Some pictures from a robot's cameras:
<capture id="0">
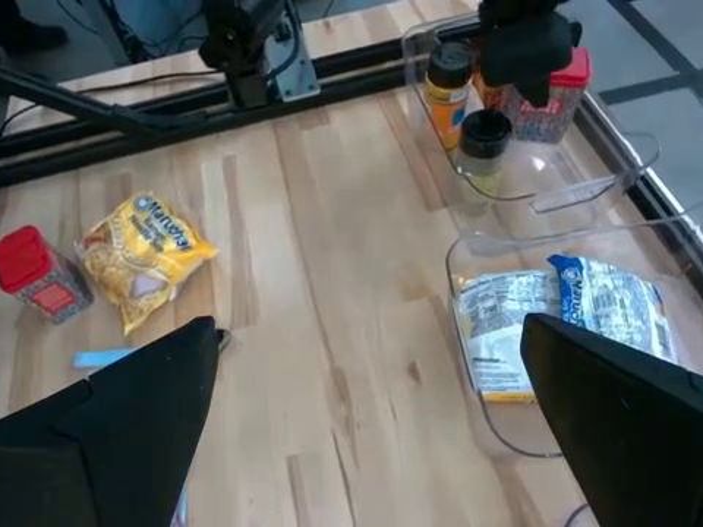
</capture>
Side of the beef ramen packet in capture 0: left.
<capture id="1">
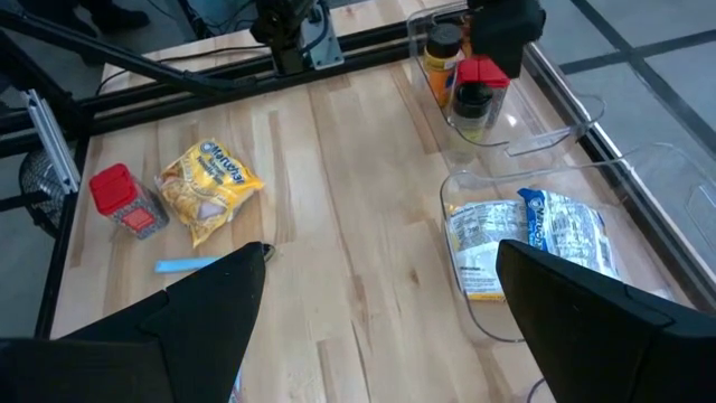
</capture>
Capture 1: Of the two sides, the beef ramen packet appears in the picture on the left.
